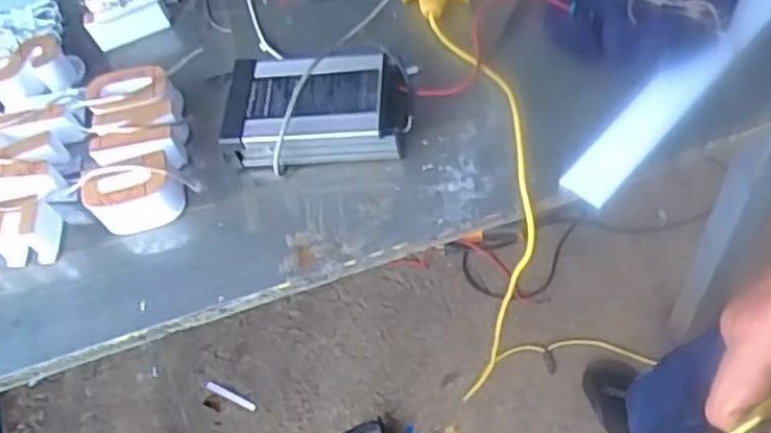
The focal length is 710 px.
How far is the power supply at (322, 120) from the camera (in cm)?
73.3
